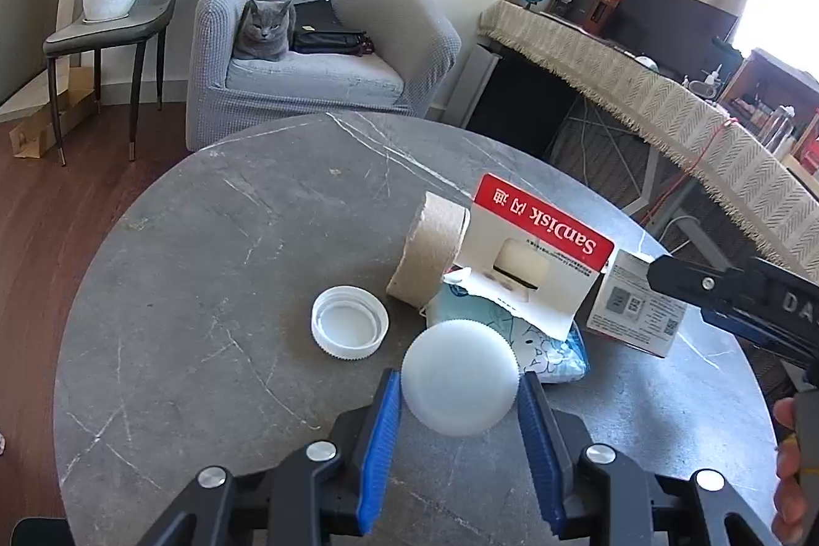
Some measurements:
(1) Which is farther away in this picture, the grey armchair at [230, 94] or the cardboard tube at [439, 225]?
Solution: The grey armchair.
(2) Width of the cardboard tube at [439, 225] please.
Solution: Looks like 0.8 inches.
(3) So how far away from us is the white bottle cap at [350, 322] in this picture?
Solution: The camera is 5.9 inches from the white bottle cap at [350, 322].
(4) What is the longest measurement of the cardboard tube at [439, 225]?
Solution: My estimate is 1.8 inches.
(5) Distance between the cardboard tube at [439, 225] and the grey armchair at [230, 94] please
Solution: About 35.1 inches apart.
